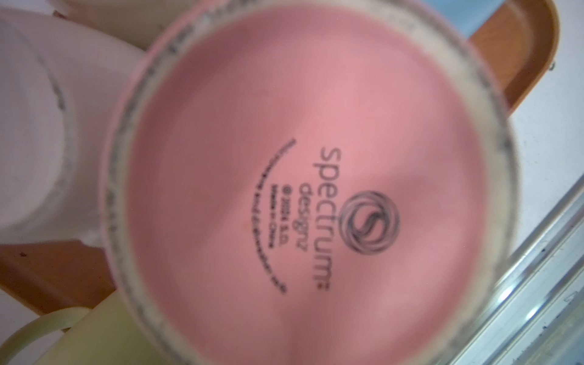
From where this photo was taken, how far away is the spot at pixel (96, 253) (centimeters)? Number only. 15.3
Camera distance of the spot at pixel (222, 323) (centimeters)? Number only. 5.0
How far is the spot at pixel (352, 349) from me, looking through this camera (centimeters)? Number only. 5.0
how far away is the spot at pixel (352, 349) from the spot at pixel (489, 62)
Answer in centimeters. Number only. 19.7
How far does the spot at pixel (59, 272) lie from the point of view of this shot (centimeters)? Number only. 15.4
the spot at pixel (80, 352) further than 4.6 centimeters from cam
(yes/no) yes
